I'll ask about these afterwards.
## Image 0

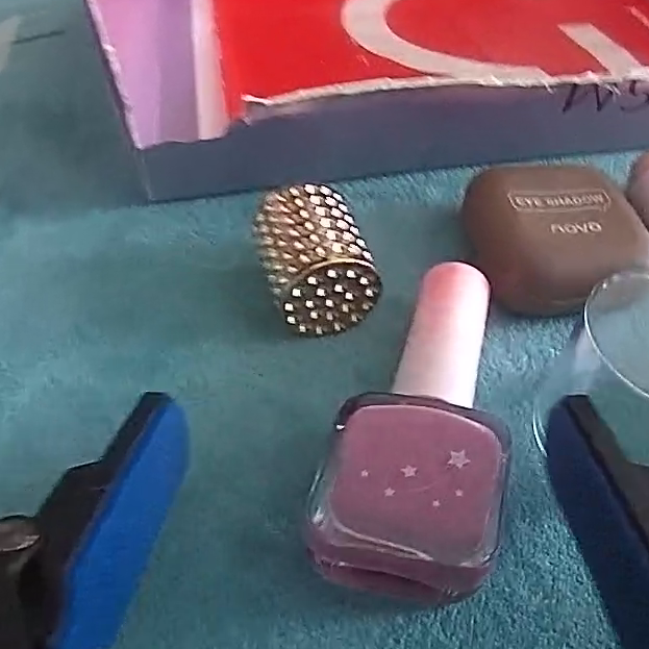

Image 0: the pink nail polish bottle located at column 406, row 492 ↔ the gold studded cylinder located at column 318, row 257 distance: 2.3 inches
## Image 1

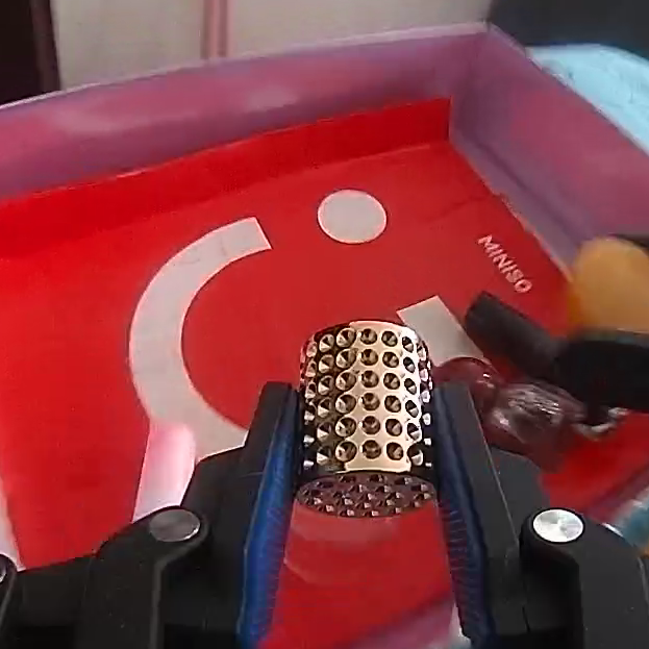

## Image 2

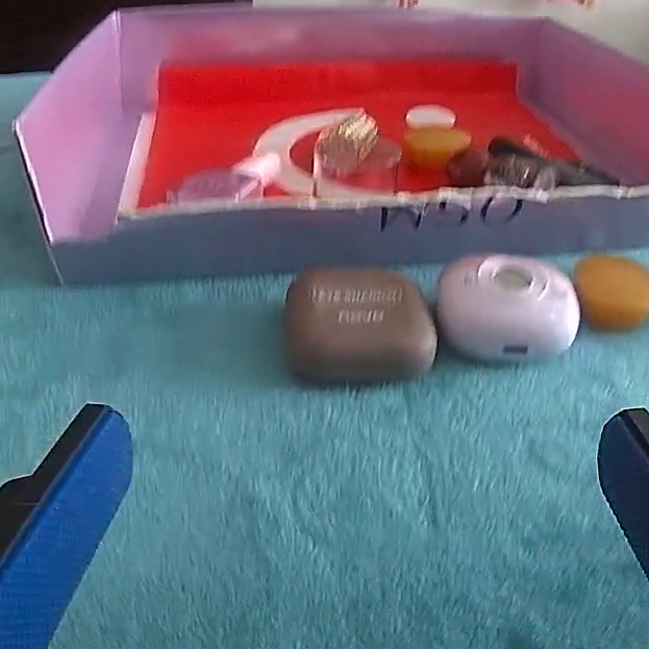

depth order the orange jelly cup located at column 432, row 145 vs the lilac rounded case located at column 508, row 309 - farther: The orange jelly cup
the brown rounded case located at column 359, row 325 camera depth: 8.0 inches
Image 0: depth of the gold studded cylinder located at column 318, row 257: 5.6 inches
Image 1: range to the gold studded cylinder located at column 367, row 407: 4.2 inches
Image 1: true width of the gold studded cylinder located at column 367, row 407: 0.9 inches
